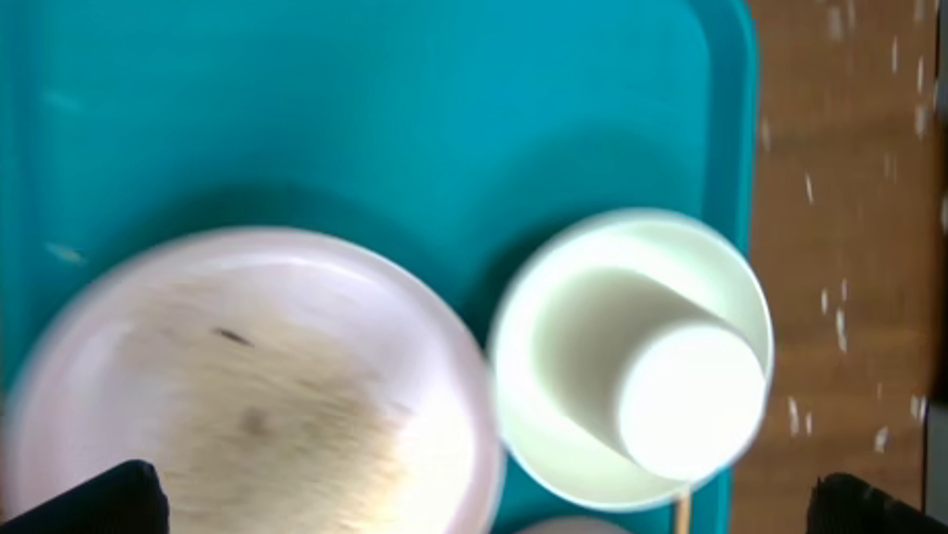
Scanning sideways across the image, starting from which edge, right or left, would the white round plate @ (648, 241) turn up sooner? right
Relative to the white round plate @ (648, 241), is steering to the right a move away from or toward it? toward
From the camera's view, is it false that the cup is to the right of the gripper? no
